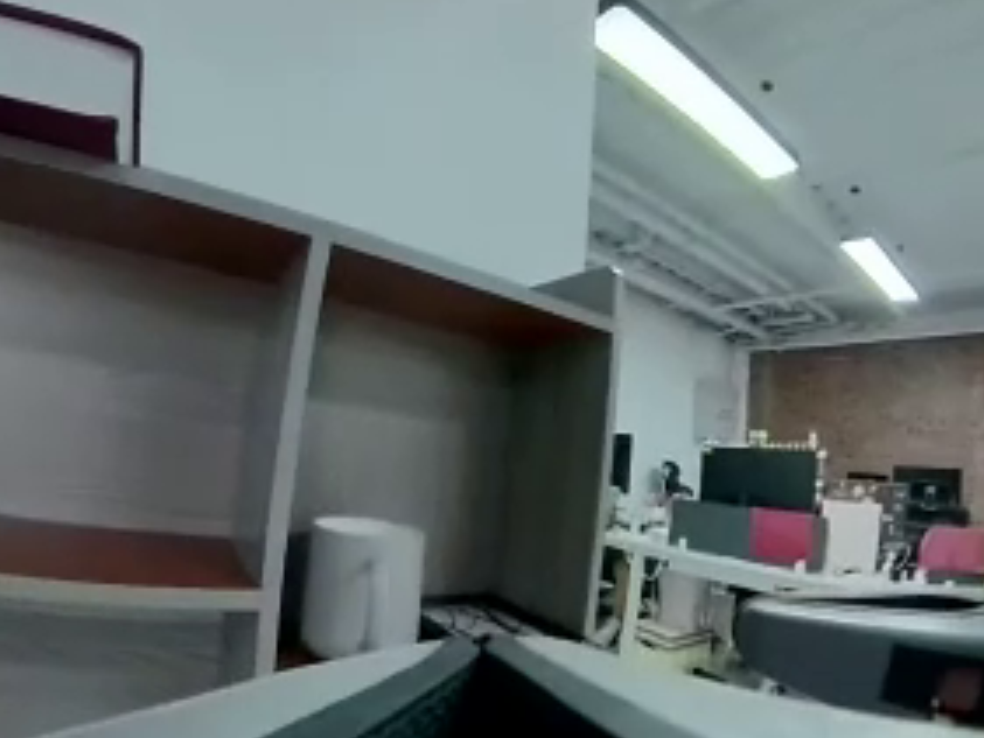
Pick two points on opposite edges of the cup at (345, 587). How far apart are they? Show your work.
Physical size ≈ 8.2 cm
Opposite edges: (302, 587), (421, 587)
Size in the image = 421 − 302 = 119 px
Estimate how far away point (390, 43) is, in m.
0.465
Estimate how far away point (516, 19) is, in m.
0.566
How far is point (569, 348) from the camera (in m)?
0.473
